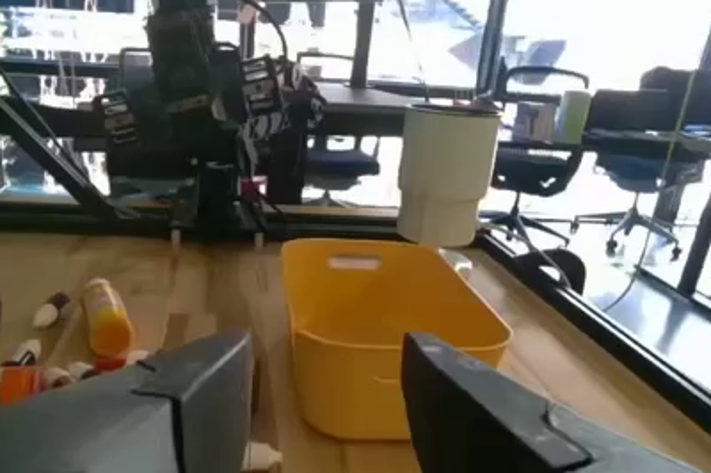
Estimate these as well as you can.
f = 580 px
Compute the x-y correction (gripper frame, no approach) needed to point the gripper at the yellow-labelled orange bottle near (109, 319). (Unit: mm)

left 146, then down 152

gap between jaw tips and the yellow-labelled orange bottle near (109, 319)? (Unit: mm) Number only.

377

